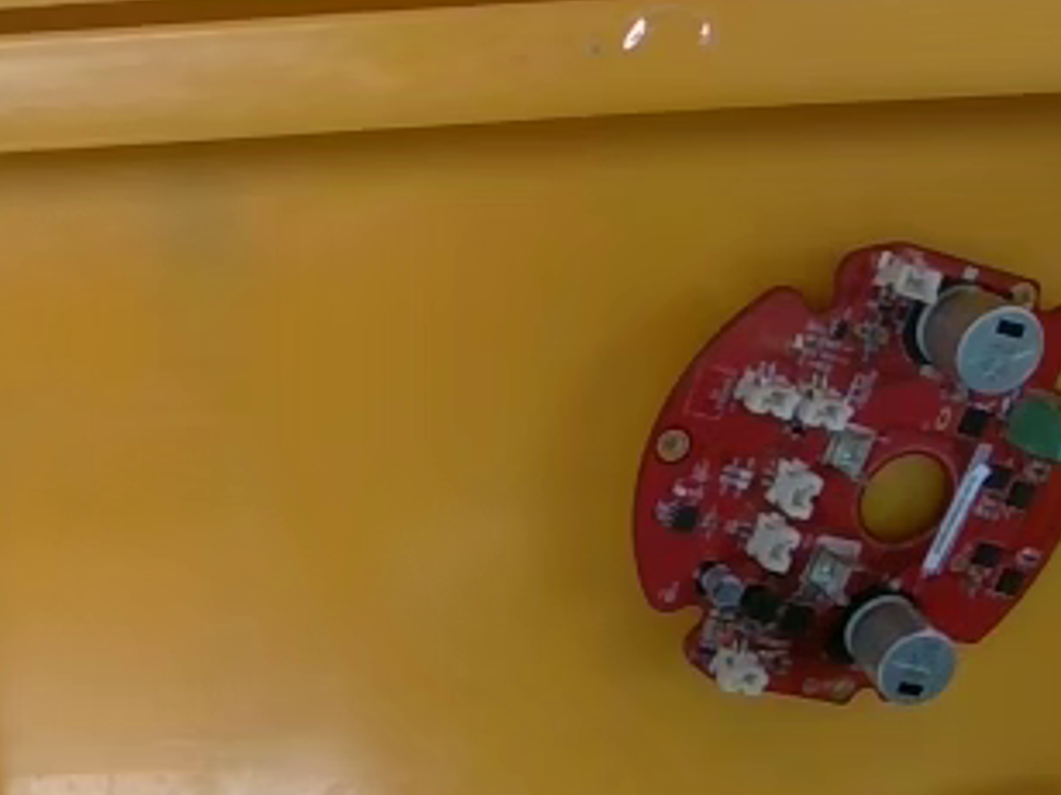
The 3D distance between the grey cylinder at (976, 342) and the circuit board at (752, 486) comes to 5 centimetres.
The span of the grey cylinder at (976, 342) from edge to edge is 2 centimetres.
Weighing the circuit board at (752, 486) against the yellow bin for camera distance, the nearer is the yellow bin.
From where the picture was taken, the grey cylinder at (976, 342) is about 23 centimetres away.
